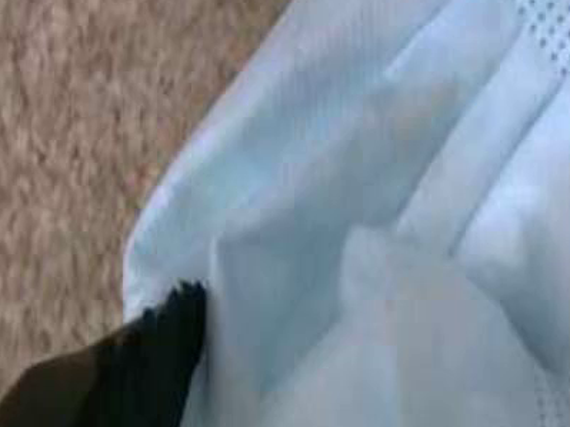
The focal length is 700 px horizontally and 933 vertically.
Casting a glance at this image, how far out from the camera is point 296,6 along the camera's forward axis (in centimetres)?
12.4

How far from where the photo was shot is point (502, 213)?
0.363ft

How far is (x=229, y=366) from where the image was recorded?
0.124m

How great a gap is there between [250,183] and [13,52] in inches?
2.69

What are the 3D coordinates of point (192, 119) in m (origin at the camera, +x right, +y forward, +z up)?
(-0.017, 0.147, 0.013)

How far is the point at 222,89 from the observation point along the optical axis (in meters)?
0.144

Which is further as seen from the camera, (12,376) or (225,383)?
(12,376)

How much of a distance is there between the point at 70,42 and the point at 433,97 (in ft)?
0.265

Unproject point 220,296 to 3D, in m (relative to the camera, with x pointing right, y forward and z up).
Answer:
(-0.011, 0.125, -0.011)

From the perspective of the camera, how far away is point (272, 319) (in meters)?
0.123

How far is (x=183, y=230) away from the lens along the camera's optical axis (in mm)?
128

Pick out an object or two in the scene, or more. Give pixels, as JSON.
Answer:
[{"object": "crumpled bluish tissue", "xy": [432, 367]}]

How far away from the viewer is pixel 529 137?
0.364ft

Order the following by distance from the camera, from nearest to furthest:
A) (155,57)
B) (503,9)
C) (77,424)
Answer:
(77,424)
(503,9)
(155,57)

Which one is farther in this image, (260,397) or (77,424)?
(260,397)

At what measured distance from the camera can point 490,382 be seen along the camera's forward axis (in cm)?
10.0

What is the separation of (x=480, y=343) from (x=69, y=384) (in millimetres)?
57

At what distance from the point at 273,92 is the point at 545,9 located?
46 mm
